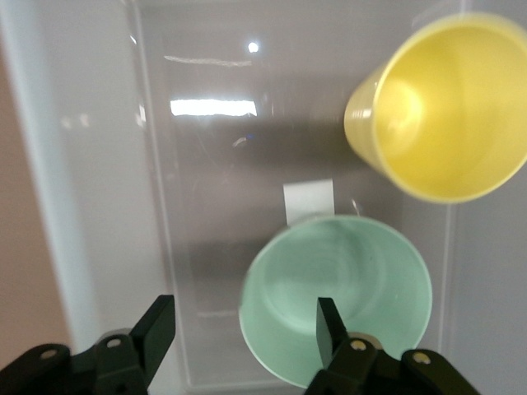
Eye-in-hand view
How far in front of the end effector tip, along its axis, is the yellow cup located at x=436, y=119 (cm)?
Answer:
4.8
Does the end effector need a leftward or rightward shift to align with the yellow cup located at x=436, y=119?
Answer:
right
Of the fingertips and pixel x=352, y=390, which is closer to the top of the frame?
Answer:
the fingertips
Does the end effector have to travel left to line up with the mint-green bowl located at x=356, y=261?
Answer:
no
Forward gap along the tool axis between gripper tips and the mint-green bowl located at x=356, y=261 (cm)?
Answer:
7.8
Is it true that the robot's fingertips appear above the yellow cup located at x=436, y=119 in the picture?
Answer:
no
